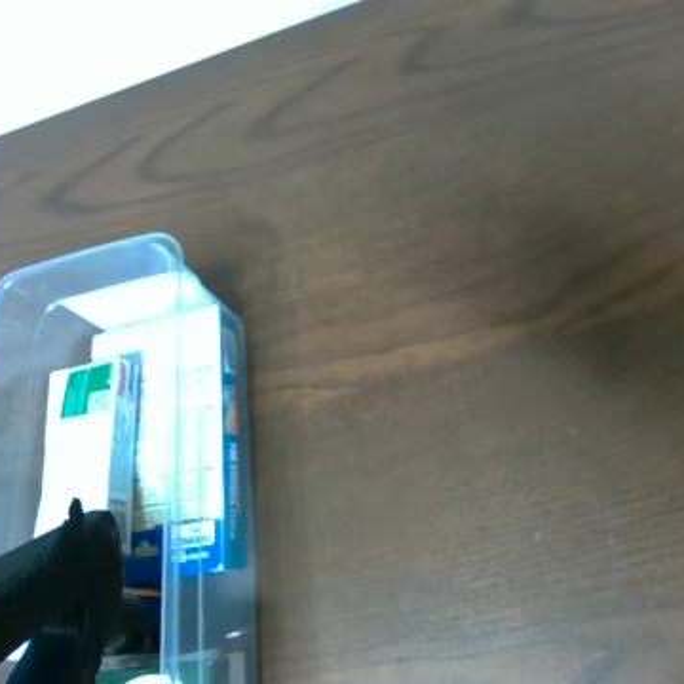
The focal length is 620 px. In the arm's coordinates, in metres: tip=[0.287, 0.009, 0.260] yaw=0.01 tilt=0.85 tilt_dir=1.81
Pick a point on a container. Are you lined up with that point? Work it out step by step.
Container: pixel (114, 285)
Spot straight below the gripper: (548, 588)
Gap right in the picture ≈ -0.255 m
Gap up in the picture ≈ 0.177 m
Picture right, in the arm's axes = (cos(yaw), sin(yaw)) = (cos(0.01), sin(0.01)) = (1.000, 0.010)
Picture up, in the arm's axes = (-sin(yaw), cos(yaw)) = (-0.010, 1.000)
Move = gap right * picture right + gap up * picture up = -0.255 * (1.000, 0.010) + 0.177 * (-0.010, 1.000) = (-0.257, 0.174) m
Target = tip + move = (0.287, 0.009) + (-0.257, 0.174) = (0.030, 0.183) m
Distance to move = sqrt((-0.257)^2 + 0.174^2) = 0.310 m
Lined up (within 0.02 m)? 0.310 >= 0.02, so no
